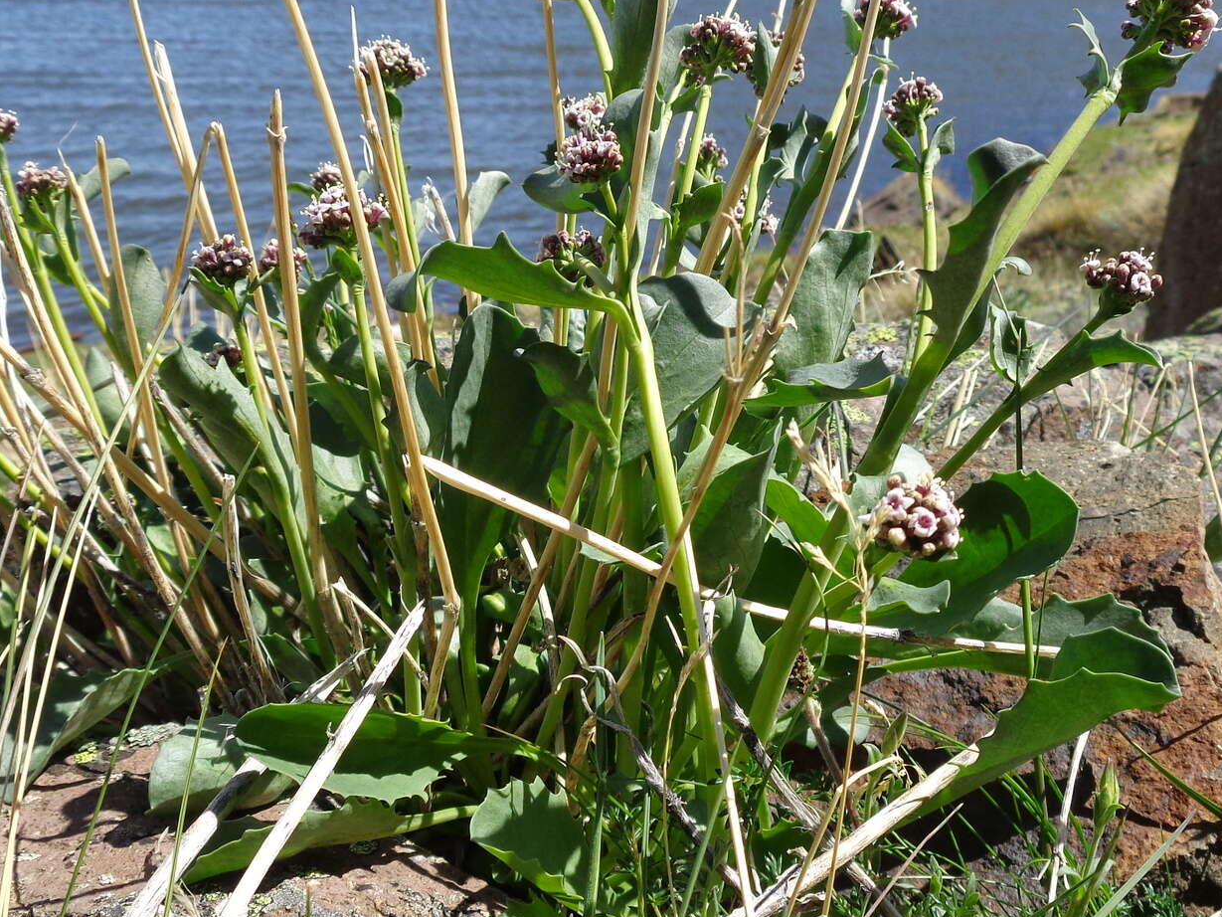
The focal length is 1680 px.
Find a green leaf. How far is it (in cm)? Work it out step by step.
Position in the image: (368, 753)
Endpoints: (236, 732), (523, 751)
Size in pixels = √((523 − 236)² + (751 − 732)²) = 288 px
Physical size ≈ 7.9 cm
Depth = focal length × physical size ÷ size in pixels = 1680 × 7.9 ÷ 288 = 46.1 cm
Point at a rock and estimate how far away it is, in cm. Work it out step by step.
Position in the image: (1190, 623)
Endpoints: (1085, 444), (1194, 899)
Size in pixels = √((1194 − 1085)² + (899 − 444)²) = 468 px
Physical size ≈ 15.5 cm
Depth = focal length × physical size ÷ size in pixels = 1680 × 15.5 ÷ 468 = 55.6 cm
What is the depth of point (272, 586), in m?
0.551
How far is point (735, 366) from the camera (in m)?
0.445
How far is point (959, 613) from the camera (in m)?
0.459
